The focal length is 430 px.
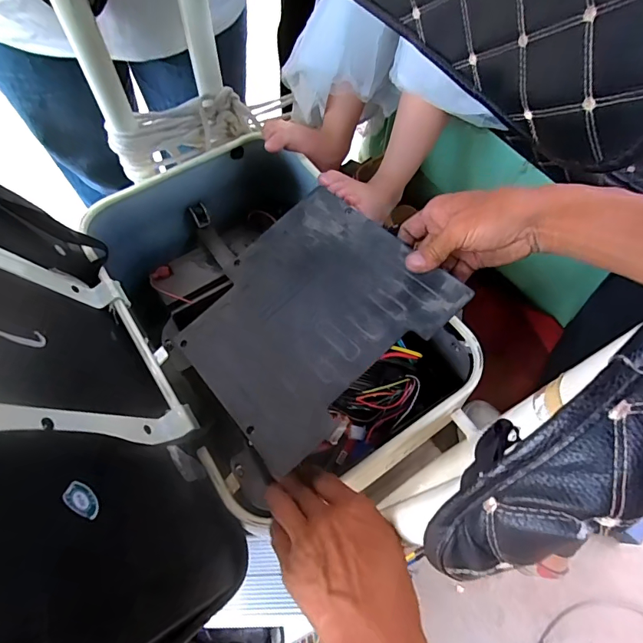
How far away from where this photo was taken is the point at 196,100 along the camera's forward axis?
1.878ft

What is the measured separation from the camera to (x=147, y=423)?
410 millimetres

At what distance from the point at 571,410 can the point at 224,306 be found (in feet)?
1.229

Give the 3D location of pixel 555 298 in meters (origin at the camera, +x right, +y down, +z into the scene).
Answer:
(0.416, -0.041, 0.765)

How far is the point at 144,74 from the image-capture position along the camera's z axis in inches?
23.79

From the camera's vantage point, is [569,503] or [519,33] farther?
[519,33]

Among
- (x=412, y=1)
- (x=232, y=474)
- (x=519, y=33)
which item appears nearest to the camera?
(x=519, y=33)

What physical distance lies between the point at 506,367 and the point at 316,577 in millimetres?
604

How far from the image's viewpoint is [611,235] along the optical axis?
0.363 meters

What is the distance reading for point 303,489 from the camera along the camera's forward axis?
378mm

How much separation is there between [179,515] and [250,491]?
0.079m

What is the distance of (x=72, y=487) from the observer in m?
0.277

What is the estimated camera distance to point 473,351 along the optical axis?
1.570 ft

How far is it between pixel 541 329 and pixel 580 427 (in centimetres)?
70.3

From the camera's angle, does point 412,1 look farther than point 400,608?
Yes

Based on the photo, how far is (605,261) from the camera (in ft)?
1.230

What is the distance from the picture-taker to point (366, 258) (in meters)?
0.457

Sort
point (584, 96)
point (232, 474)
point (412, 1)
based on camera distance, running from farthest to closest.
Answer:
point (232, 474) → point (412, 1) → point (584, 96)

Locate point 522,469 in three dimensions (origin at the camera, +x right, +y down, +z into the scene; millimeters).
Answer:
(76, 56, 162)

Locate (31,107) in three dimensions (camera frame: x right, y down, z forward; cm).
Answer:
(-39.6, -29.1, 58.8)

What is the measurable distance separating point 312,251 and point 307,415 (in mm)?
182

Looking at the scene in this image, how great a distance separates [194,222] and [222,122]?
0.156 meters

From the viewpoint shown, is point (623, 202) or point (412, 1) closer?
point (412, 1)
